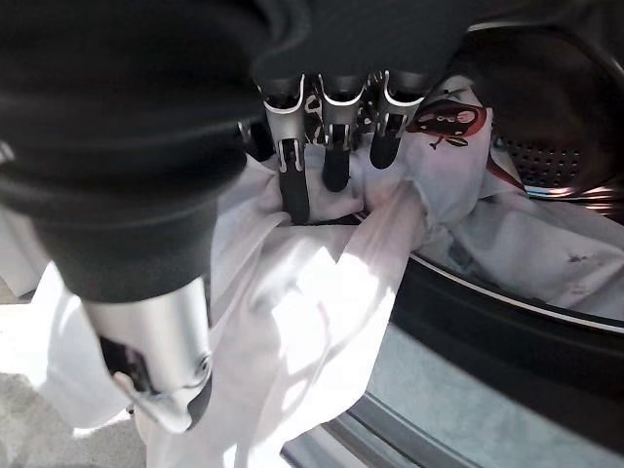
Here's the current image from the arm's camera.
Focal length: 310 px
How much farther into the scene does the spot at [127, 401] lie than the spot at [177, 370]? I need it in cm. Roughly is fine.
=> 9 cm
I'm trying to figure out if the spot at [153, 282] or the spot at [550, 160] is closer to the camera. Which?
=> The spot at [153, 282]
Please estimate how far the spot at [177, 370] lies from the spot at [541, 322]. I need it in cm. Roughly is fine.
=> 18 cm
